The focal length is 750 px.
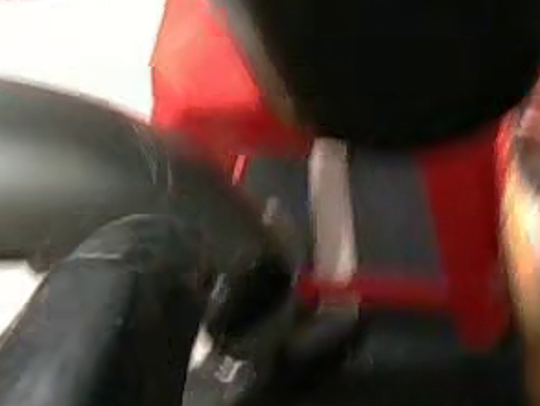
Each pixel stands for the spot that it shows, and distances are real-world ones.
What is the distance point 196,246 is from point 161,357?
0.019 m

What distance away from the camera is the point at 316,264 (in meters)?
0.923

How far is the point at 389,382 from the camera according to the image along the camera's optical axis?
32.77 inches

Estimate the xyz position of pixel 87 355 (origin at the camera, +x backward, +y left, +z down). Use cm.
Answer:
(-6.7, 1.6, 1.3)

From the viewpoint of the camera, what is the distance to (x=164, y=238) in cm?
8.9

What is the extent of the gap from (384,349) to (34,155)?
1.865ft

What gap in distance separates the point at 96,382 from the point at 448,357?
81.2 centimetres

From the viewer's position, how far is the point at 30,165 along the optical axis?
0.365 m

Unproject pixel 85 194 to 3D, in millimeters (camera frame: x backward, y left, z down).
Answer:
(-387, 90, -4)

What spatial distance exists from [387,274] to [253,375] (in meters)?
0.202

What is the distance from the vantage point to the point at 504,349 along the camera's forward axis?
2.703 ft

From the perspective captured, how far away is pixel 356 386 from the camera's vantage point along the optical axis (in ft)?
2.744

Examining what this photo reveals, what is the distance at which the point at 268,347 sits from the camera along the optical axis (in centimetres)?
79.4

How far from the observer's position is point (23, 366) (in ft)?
0.217

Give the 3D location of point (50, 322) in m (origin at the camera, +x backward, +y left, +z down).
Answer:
(-0.070, 0.020, 0.011)

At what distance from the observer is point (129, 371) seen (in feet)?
0.236

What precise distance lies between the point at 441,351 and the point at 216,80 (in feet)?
1.346

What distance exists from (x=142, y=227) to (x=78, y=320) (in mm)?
22
